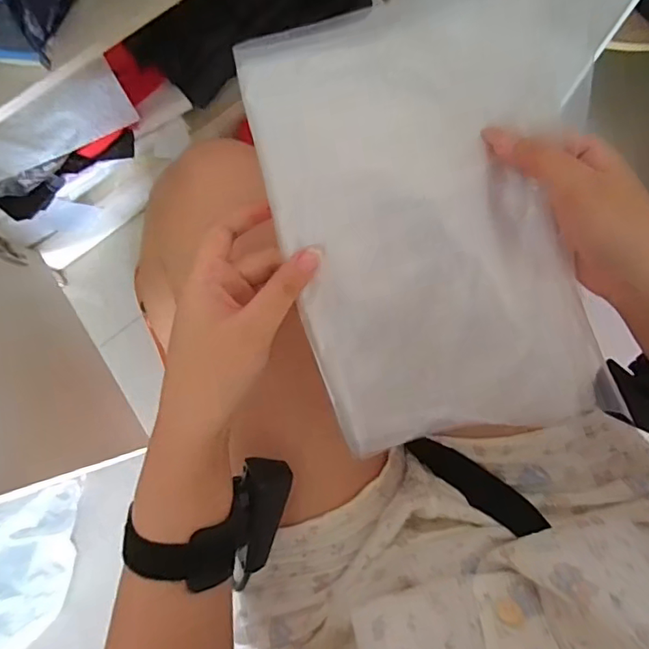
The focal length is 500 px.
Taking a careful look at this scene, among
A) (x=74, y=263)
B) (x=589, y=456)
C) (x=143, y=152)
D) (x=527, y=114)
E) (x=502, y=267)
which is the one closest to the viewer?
(x=527, y=114)

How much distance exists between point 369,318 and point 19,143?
0.58 meters

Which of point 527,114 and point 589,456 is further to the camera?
point 589,456

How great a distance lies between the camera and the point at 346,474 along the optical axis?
0.41 metres

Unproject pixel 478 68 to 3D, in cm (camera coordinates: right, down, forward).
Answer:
(8.7, -14.5, 26.6)

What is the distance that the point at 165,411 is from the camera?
28.3 cm

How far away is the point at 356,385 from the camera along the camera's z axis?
0.32m

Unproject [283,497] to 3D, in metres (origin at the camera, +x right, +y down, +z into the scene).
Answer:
(-0.026, 0.117, 0.363)

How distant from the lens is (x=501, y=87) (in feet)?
0.87

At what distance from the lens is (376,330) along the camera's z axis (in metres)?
0.31

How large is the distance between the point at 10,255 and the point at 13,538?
39.1 centimetres

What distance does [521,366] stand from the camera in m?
0.30

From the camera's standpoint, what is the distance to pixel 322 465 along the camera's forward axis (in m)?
0.40

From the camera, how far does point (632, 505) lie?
1.242 feet

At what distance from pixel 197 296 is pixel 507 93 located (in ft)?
0.68

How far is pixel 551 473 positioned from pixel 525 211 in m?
0.21

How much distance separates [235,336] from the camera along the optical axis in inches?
11.37

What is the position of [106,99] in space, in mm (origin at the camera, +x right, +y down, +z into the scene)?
(-286, -300, 663)

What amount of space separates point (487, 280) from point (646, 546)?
17.8 centimetres

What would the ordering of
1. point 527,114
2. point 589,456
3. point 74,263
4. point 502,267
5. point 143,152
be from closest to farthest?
1. point 527,114
2. point 502,267
3. point 589,456
4. point 143,152
5. point 74,263

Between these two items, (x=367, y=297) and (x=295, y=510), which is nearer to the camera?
(x=367, y=297)

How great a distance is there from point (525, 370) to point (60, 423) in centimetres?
55.2

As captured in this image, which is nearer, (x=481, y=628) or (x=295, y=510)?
(x=481, y=628)
